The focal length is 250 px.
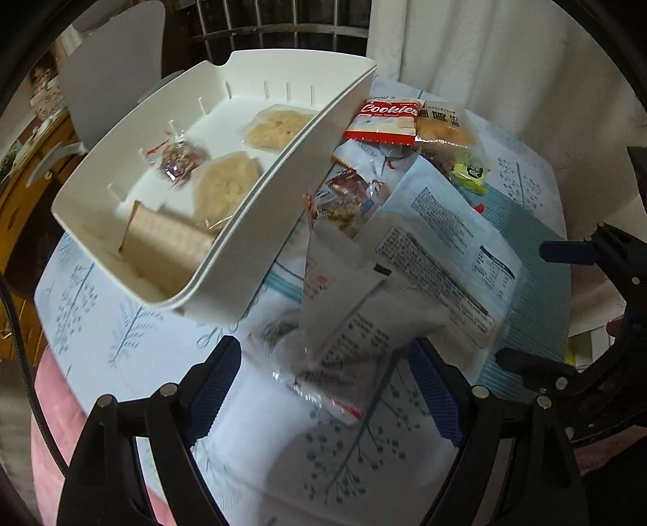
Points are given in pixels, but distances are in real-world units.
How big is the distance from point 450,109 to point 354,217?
20.0 centimetres

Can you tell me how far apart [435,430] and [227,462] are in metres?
0.157

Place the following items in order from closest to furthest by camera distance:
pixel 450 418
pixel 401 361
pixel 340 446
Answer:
pixel 450 418
pixel 340 446
pixel 401 361

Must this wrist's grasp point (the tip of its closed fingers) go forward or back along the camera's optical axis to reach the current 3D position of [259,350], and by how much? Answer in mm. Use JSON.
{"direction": "forward", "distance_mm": 40}

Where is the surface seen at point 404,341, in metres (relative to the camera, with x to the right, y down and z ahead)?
(0.042, 0.034, 0.118)

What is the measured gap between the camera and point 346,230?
16.7 centimetres

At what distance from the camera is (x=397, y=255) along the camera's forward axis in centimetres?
14.6

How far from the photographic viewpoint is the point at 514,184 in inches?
9.62

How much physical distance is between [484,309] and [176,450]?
0.633ft

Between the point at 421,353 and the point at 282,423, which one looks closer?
the point at 421,353

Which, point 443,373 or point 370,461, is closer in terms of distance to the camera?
point 443,373

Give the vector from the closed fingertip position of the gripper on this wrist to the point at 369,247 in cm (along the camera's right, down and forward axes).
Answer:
(2.8, -5.1, 1.4)

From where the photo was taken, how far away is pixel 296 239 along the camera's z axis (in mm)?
206

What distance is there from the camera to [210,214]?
0.189 m

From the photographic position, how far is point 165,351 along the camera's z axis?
16.8cm

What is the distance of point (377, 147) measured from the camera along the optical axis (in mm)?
230

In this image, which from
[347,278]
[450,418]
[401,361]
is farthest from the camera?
[401,361]

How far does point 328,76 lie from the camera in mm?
240

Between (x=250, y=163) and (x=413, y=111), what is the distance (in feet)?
0.549

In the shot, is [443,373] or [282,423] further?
[282,423]

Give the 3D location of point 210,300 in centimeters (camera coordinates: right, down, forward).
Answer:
(-5.7, 1.4, 11.9)

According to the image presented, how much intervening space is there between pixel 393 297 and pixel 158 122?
1.111ft

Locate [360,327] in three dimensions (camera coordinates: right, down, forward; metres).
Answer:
(0.018, 0.025, 0.112)

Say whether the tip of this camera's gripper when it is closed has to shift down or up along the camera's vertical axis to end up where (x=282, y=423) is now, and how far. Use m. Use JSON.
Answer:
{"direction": "down", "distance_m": 0.069}

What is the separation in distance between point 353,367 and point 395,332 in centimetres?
5.7

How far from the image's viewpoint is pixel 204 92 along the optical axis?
26.3 centimetres

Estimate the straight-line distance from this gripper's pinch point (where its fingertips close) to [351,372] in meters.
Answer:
0.045
